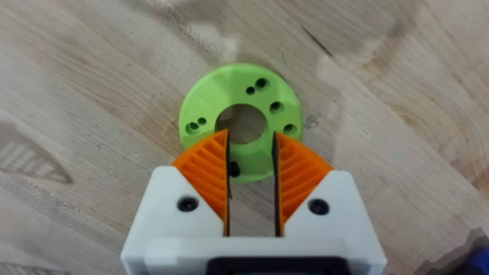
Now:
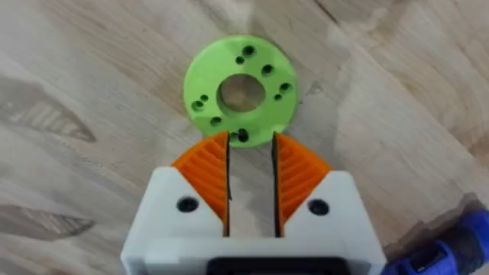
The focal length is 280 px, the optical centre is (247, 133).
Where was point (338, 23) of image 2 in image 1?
[332, 56]
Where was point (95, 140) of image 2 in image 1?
[71, 182]
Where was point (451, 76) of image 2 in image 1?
[449, 108]
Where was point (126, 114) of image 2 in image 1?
[107, 153]
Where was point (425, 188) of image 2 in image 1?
[429, 225]
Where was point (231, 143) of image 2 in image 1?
hidden
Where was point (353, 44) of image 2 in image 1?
[348, 77]
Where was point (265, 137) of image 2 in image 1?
[260, 176]
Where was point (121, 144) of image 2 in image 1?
[102, 186]
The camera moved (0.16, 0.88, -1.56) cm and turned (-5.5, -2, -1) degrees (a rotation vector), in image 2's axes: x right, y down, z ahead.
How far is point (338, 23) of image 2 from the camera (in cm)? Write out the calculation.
Same point in image 1: (332, 56)
Lens distortion: small
Without the rotation = (332, 56) rotated by (5.5, 2, 1) degrees = (347, 27)
Parallax in x = 347 - 338 = 9 px, too small to triangulate
Depth ≈ 21.0 cm
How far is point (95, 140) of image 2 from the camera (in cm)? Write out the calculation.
Same point in image 1: (71, 182)
Lens distortion: small
Without the rotation = (71, 182) rotated by (5.5, 2, 1) degrees = (86, 151)
Parallax in y = 151 - 140 = 11 px
Pixels from centre = 151 - 133 = 18 px
Depth = (focal length · move down - pixels from centre · move ahead) / parallax = (280 · 0.88 - 18 · (-1.56)) / 11 = (246.4 - (-28.08)) / 11 = 274.48 / 11 = 25.0 cm
